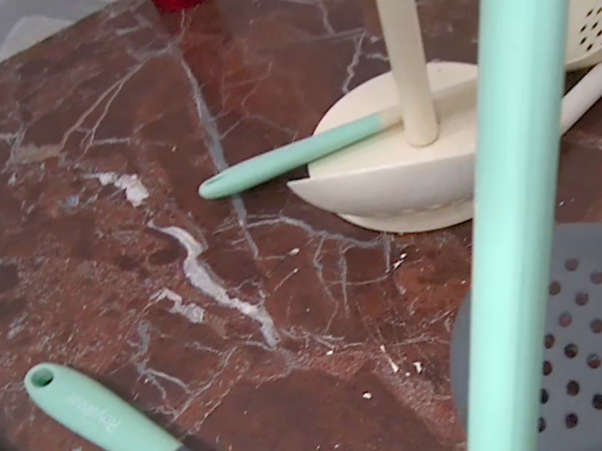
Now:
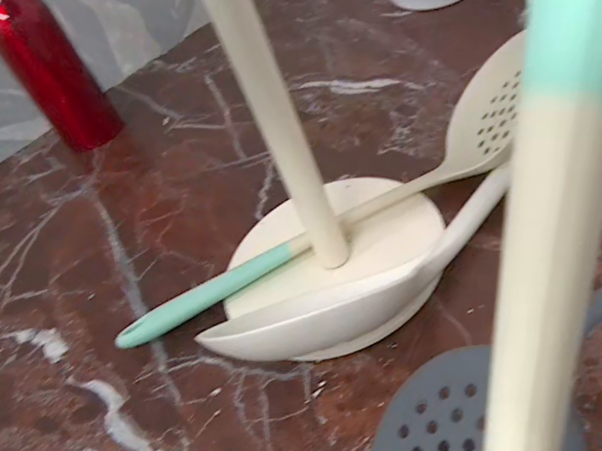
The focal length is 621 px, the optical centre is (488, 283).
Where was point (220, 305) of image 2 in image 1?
[303, 168]
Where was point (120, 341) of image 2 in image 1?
[202, 190]
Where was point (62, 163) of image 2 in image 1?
[149, 21]
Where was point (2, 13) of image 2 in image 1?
out of view
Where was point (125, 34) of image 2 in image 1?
out of view
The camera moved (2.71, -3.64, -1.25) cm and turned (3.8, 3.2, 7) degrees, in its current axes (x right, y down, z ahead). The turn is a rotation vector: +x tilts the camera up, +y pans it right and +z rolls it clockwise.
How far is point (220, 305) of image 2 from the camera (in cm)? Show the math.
Match in image 1: (303, 168)
Lens distortion: small, but non-square pixels can throw off triangulation
Depth by eye ≈ 38.0 cm
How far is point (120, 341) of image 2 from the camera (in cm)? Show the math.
Match in image 1: (202, 190)
Lens distortion: small, but non-square pixels can throw off triangulation
Depth by eye ≈ 35.9 cm
